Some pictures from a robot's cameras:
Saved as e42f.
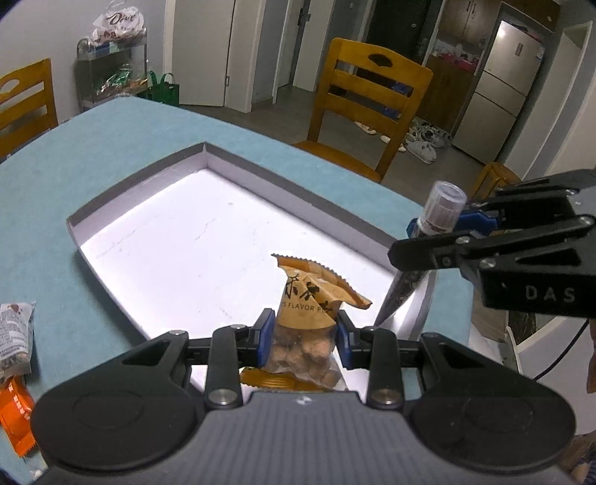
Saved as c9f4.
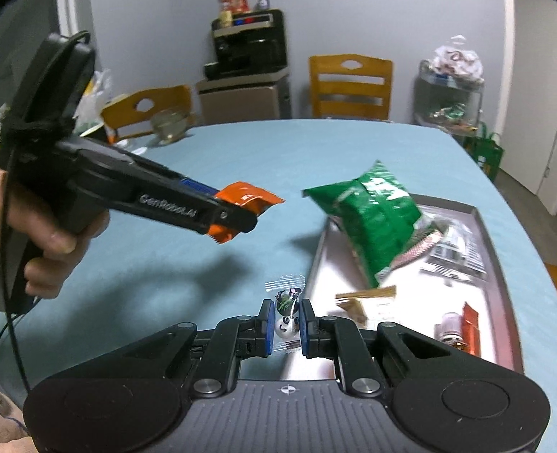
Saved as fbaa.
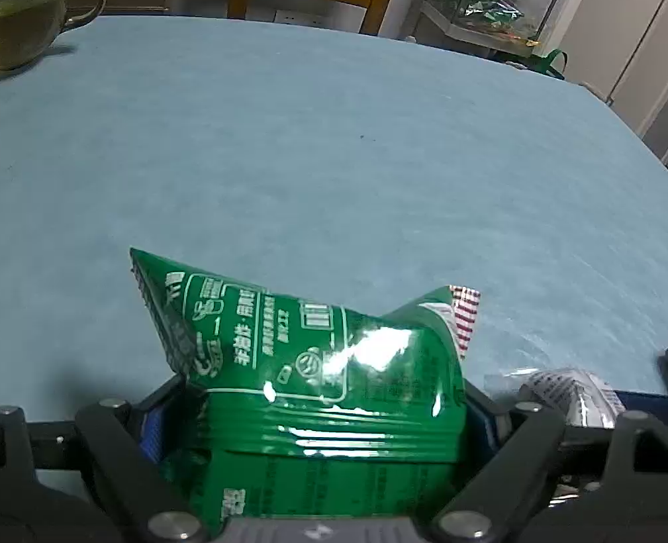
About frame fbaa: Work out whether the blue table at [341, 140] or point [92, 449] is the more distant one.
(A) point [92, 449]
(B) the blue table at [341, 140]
B
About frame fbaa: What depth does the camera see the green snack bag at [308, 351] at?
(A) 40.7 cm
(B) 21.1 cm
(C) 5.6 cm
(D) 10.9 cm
D
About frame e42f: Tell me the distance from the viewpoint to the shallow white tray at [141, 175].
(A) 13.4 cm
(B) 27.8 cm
B
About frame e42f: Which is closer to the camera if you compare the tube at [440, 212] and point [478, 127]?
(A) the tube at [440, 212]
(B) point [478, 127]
A
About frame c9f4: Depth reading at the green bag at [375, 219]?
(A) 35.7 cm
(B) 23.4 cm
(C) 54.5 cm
B
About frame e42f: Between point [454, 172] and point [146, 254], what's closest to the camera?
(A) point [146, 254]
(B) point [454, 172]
A
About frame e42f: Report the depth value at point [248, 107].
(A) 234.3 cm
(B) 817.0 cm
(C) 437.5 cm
A
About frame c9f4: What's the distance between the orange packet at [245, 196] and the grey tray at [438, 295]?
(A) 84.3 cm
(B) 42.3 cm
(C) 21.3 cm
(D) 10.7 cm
C
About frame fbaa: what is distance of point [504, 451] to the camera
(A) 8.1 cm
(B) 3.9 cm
A
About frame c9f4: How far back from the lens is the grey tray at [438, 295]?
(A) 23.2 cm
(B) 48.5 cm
A
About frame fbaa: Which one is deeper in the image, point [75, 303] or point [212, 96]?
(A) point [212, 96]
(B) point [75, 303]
A
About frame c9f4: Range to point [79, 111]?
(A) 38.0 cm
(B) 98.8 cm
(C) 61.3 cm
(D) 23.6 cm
C
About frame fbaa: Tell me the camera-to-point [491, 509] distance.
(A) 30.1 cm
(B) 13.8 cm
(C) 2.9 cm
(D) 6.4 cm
D
